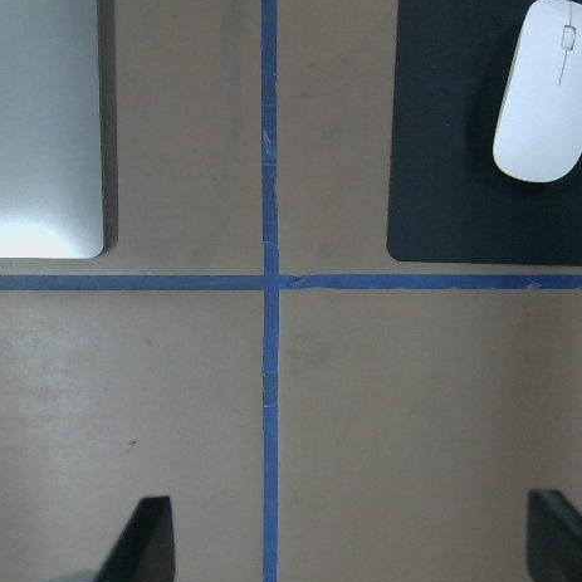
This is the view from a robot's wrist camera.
The z-distance from the camera to the mouse at column 556, row 79 is 36.0 centimeters.
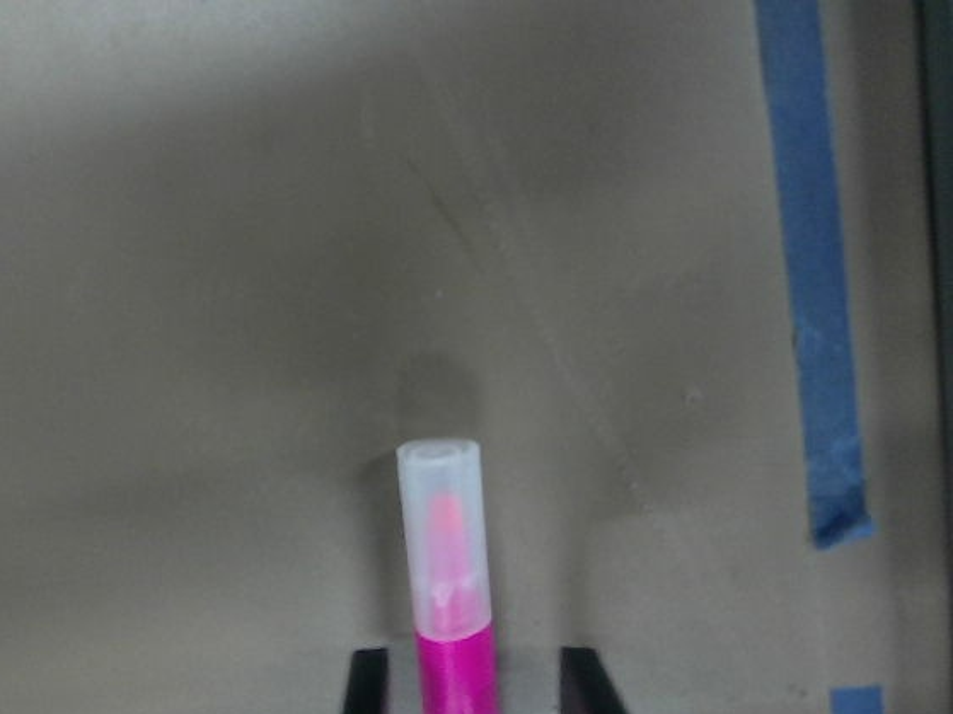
The z-distance from the camera to the pen at column 438, row 469 is 14.6 centimeters.
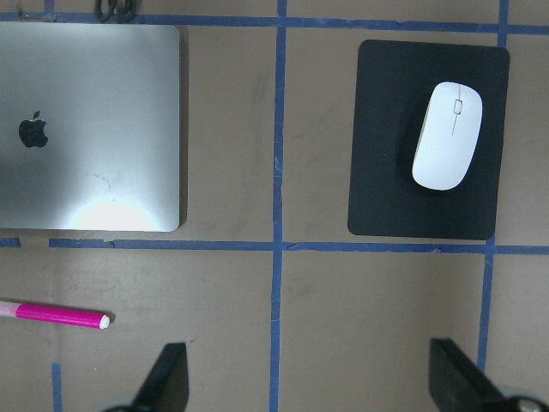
The z-distance from the camera to the mouse at column 449, row 136 is 41.3 centimeters.
